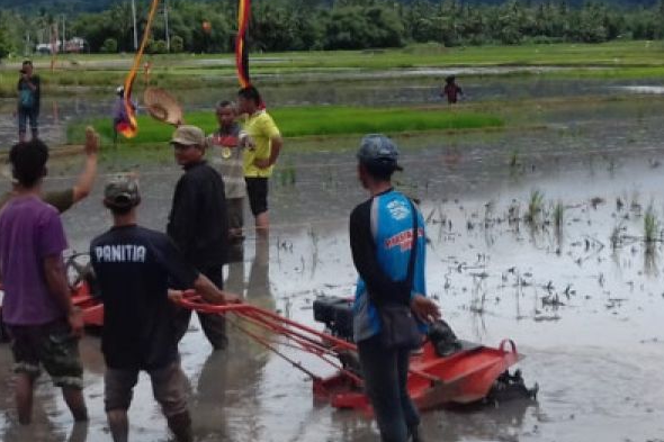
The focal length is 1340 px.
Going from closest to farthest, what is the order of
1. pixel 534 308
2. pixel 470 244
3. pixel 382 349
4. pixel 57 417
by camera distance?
pixel 382 349, pixel 57 417, pixel 534 308, pixel 470 244

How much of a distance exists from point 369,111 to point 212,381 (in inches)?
791

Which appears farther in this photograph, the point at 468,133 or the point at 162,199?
the point at 468,133

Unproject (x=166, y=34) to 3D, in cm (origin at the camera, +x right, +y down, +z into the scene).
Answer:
(-873, -984, 7007)

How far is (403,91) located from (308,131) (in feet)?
47.5

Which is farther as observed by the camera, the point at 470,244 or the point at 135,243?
the point at 470,244

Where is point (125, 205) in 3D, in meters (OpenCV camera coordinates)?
(-1.06, -0.08, 6.84)

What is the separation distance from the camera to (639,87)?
130 feet

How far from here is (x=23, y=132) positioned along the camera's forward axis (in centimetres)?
2177

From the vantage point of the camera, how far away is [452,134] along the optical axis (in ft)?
82.0

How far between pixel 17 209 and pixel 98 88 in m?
34.4

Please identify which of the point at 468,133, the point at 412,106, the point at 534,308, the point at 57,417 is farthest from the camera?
the point at 412,106

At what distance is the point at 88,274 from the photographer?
8911 millimetres

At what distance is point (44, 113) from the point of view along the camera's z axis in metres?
31.8

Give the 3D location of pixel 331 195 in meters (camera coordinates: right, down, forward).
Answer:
(-0.01, -0.32, 16.60)

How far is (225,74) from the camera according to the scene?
46578 millimetres

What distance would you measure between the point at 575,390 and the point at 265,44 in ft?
234

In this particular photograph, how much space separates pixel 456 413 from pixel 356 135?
666 inches

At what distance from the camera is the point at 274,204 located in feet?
52.4

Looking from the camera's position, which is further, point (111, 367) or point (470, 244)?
point (470, 244)

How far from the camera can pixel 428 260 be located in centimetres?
1240

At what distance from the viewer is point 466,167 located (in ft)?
65.1

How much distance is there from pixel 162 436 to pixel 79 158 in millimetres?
13784
